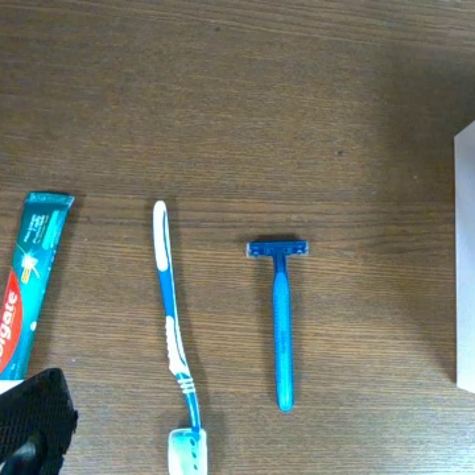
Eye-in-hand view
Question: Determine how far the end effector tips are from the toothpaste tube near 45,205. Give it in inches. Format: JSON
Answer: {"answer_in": 10.1}

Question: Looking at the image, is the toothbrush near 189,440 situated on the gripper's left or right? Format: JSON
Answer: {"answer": "left"}

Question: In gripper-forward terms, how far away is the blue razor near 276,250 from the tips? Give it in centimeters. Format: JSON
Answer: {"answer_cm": 19.3}

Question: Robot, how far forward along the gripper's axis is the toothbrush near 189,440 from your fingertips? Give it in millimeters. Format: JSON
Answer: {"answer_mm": 116}

